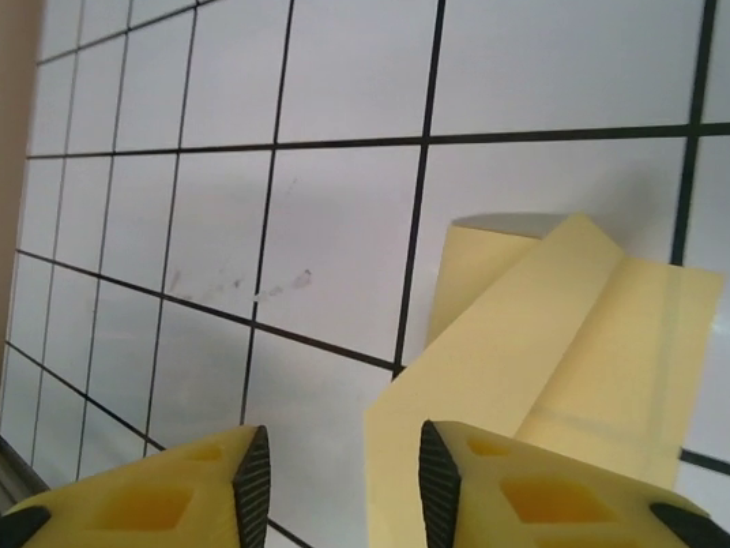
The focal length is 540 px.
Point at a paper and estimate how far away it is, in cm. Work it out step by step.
Location: (574, 315)
Edges: (402, 373), (677, 447)
Size in pixels = √((677 - 402)² + (447 - 373)²) = 285 px
True size ≈ 8.7 cm
Depth = focal length × true size / size in pixels = 540 × 8.7 / 285 = 16.5 cm
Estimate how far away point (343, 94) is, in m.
0.269
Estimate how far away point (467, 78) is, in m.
0.222
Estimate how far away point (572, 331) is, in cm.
18.0
